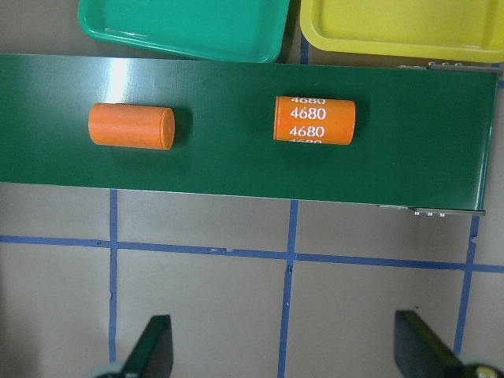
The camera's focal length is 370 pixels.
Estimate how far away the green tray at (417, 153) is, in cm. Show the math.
Physical size ~ 14.5 cm
Opposite edges: (242, 195), (249, 64)
Size in pixels = sqrt((249 - 242)**2 + (195 - 64)**2) = 131 px
Depth = focal length * physical size / size in pixels = 370 * 14.5 / 131 = 41.0 cm
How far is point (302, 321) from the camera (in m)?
0.51
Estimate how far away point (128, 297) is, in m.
0.52
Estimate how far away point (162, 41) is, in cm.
46.1
